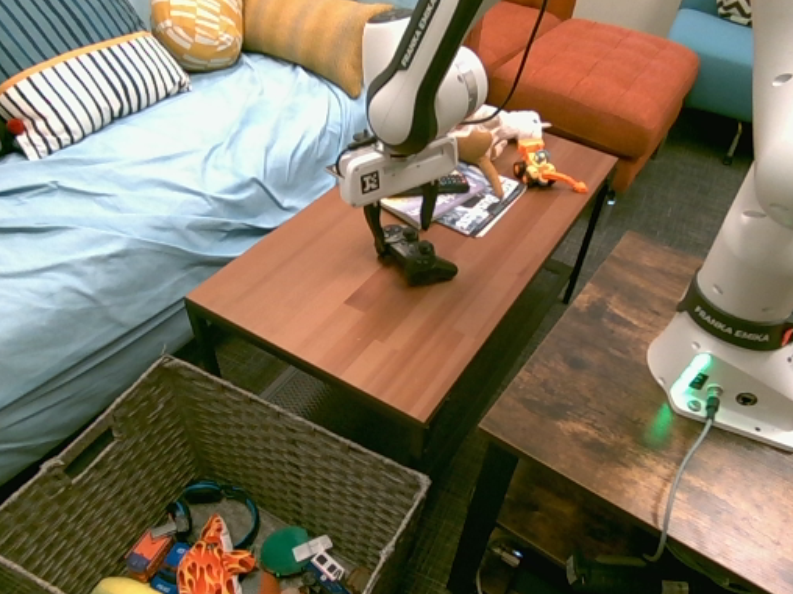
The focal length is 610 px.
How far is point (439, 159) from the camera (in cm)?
95.9
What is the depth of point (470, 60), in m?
0.776
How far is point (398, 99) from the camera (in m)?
0.713
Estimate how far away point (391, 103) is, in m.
0.719
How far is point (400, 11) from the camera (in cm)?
78.8
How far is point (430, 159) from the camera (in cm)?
94.9
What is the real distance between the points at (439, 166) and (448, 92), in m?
0.224
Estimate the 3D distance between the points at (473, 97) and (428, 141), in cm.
9.9
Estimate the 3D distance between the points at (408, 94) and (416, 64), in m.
0.034
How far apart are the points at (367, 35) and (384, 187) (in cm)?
21.4
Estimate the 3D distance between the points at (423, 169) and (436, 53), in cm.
29.0
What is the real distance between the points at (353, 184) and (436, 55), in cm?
26.9
